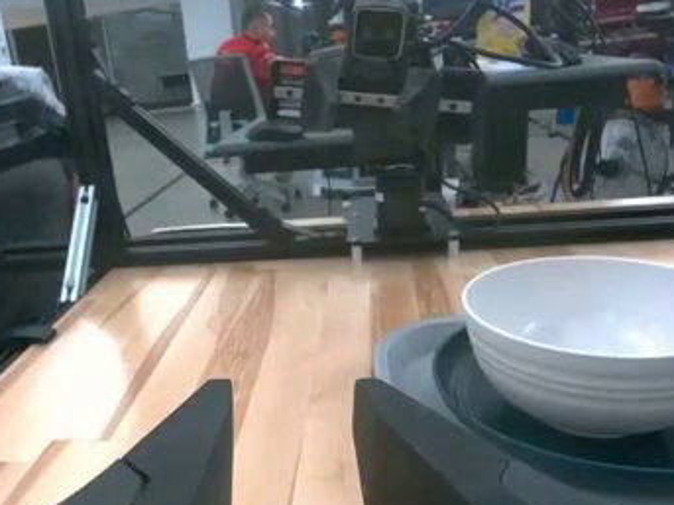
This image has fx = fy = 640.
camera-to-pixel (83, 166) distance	73.1 centimeters
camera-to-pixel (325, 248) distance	76.2 centimeters
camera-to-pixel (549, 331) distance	44.9 centimeters
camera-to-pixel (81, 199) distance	73.2 centimeters
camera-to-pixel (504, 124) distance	55.1 centimeters
